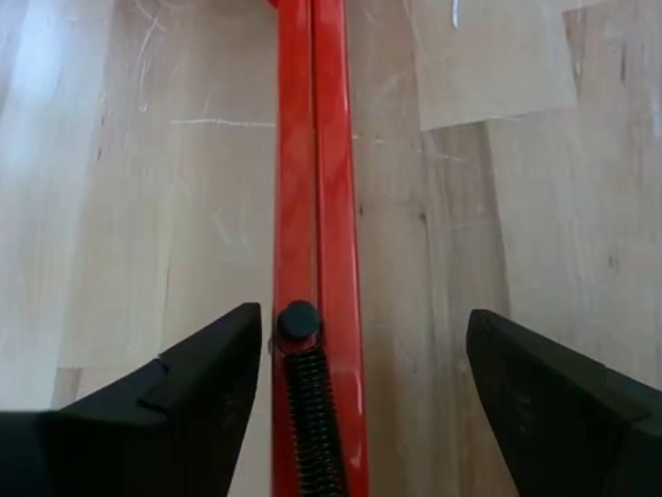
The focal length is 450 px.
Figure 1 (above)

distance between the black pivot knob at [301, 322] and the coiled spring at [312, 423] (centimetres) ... 2
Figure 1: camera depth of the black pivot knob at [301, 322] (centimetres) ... 10
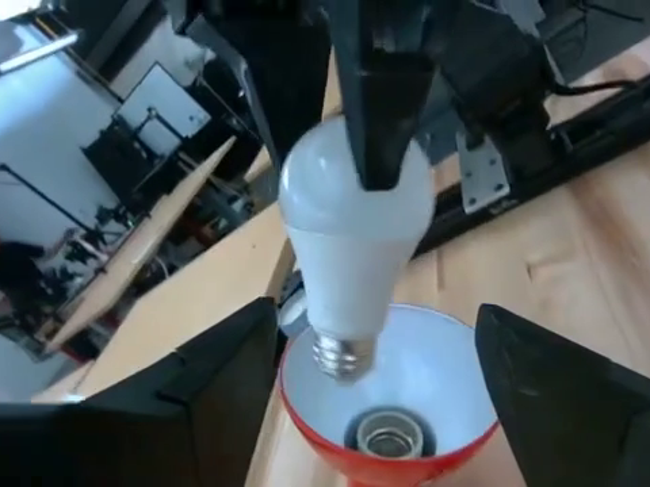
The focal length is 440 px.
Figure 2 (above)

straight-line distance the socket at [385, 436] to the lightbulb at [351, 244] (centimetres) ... 17
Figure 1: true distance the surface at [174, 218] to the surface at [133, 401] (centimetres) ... 11
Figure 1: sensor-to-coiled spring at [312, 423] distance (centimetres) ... 9
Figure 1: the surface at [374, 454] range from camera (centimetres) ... 12
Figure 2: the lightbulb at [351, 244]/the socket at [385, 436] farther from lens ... socket
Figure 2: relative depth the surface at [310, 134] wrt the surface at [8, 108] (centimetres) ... -420
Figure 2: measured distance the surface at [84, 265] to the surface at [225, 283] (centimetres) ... 375
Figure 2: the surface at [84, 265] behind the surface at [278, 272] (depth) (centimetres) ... 331
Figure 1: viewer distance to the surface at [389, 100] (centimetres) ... 15
